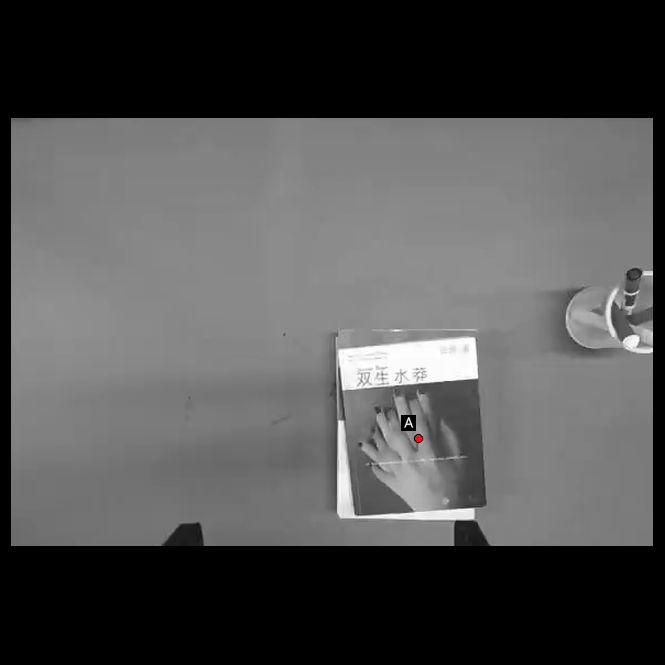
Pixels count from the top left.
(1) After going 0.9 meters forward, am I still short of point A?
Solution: nope
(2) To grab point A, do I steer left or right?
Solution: right
